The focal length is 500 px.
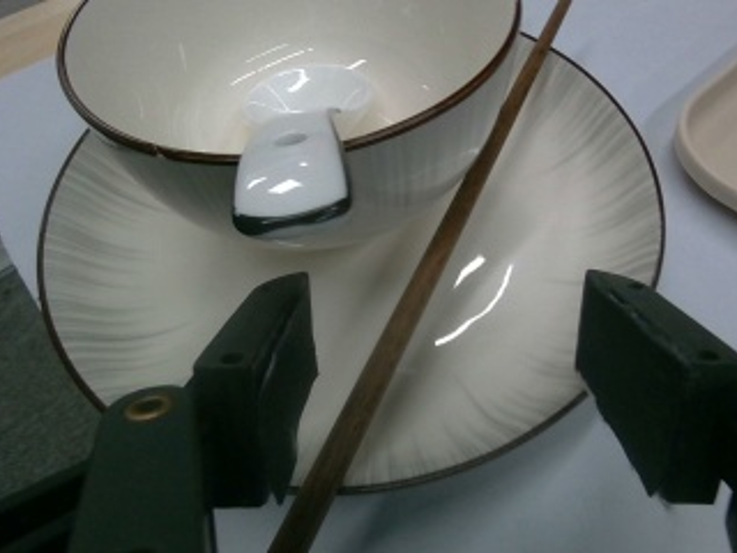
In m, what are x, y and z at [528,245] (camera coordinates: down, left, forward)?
(-0.010, -0.053, 0.160)

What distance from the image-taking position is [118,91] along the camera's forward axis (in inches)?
5.43

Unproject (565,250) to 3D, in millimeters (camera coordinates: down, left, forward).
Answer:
(-8, -62, 154)

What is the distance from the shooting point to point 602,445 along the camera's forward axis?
0.427 feet

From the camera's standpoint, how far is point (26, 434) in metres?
0.828

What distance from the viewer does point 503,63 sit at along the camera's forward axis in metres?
0.111

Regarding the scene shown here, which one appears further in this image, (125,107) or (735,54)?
(735,54)

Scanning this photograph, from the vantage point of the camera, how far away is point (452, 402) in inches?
5.20

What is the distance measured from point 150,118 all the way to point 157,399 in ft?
0.348

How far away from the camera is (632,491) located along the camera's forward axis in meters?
0.124

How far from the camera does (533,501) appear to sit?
0.125 metres

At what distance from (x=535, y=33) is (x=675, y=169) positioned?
96 millimetres

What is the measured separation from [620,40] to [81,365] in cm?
24.8

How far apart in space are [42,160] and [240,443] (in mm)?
197

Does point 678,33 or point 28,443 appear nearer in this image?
point 678,33

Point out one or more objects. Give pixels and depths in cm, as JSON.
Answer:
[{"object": "chopstick", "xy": [429, 266], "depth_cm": 12.6}]

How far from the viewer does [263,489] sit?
68 mm

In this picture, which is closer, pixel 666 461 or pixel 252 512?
pixel 666 461
